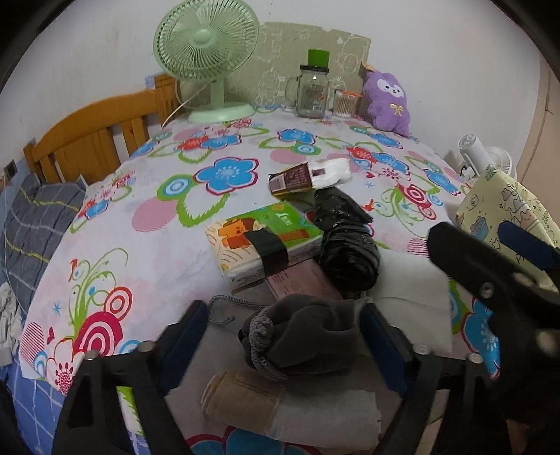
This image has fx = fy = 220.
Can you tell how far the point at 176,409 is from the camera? I'd estimate 9 cm.
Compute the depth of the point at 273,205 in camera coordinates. About 16 cm.
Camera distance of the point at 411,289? About 13 cm from the camera.
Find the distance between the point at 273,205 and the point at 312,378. I get 12 cm.
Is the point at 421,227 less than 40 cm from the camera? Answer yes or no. yes
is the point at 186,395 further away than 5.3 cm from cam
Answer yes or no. yes
